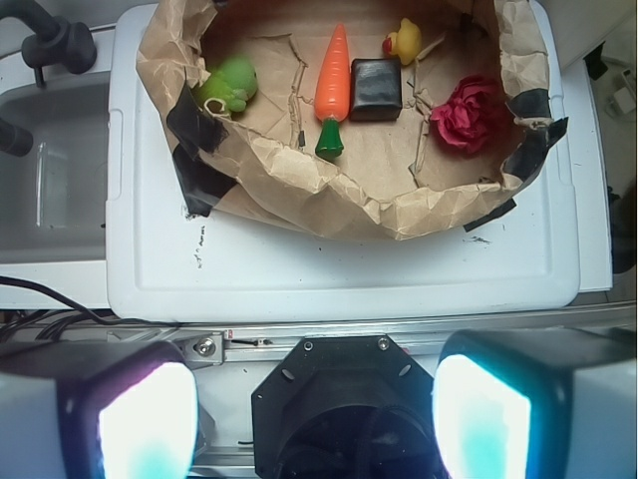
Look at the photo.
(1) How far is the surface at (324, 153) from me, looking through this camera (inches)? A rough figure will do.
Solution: about 11 inches
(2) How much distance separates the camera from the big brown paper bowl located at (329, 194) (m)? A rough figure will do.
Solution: about 0.17 metres
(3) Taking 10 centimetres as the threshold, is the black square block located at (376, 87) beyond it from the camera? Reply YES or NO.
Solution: YES
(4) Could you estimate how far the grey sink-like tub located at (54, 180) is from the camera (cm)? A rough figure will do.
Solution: about 30 centimetres
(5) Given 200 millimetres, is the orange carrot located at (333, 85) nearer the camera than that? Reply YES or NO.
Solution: NO
